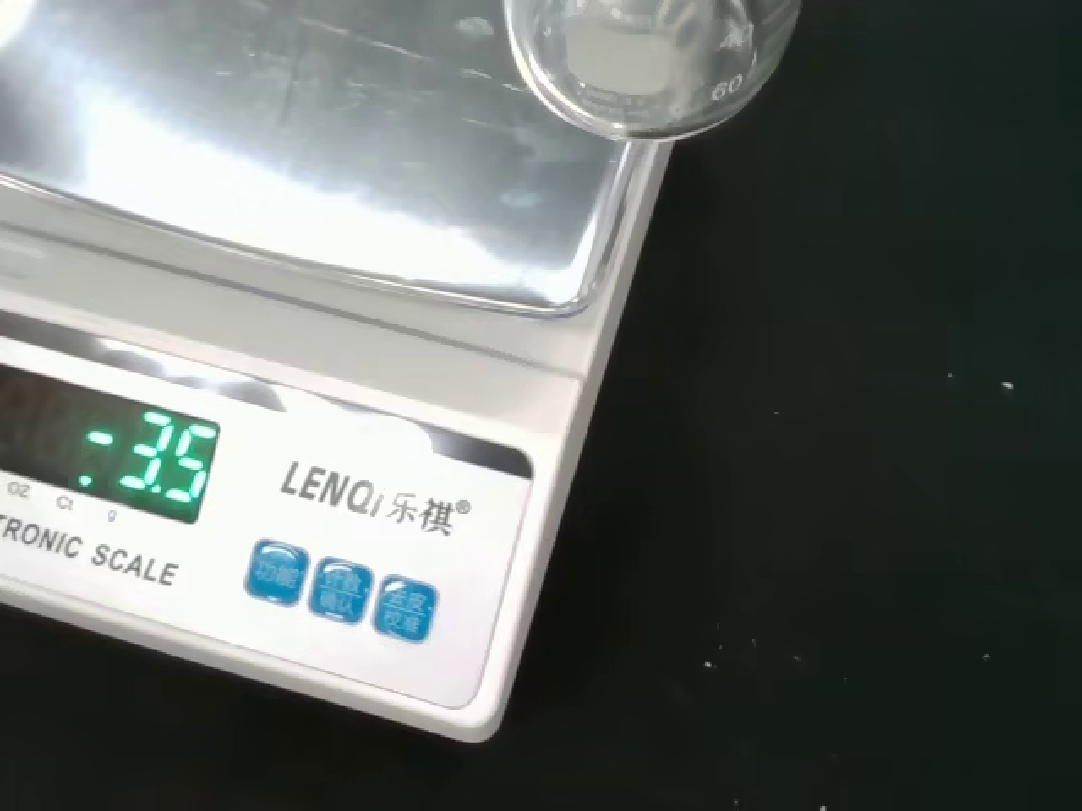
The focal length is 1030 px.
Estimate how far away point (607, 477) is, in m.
0.30
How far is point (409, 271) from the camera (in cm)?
24.7
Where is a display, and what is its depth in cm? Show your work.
Position in the image: (85, 440)
Endpoints: (85, 492), (113, 395)
Span in the image = √((113 − 85)² + (492 − 395)²) = 101 px
Real span ≈ 2.5 cm
Depth = focal length × real span / span in the image = 1030 × 2.5 / 101 = 25.5 cm
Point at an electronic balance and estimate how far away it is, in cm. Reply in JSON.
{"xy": [298, 227], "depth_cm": 25.2}
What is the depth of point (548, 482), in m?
0.24
